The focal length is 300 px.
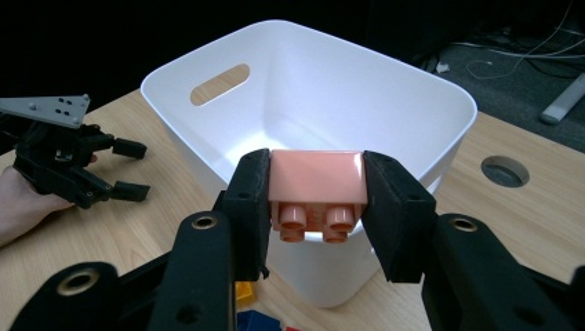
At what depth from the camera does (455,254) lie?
0.061 m

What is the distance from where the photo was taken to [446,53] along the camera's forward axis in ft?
5.682

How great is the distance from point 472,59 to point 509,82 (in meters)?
0.248

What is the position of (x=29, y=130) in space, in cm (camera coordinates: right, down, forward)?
(-26.5, -3.7, 30.2)

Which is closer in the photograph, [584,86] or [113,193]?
[113,193]

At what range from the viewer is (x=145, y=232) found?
34.7cm

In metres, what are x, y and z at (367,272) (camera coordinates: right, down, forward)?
(0.063, 0.087, 0.246)

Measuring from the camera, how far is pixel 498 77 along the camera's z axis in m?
1.532

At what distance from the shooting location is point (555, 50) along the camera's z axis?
1.626 m

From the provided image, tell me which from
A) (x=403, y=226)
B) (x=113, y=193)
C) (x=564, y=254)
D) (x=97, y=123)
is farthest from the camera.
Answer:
(x=97, y=123)

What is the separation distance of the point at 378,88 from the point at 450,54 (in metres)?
1.752

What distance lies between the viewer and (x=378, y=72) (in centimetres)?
28.1

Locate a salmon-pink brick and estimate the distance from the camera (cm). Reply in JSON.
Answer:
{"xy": [318, 182], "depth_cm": 10.0}

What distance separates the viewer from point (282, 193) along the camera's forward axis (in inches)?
3.88

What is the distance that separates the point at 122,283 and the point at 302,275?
159 millimetres

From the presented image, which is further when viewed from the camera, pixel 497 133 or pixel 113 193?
pixel 497 133

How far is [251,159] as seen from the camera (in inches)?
3.96

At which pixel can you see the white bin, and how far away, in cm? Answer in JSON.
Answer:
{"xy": [387, 88], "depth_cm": 28.4}

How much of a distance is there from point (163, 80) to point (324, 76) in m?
0.173
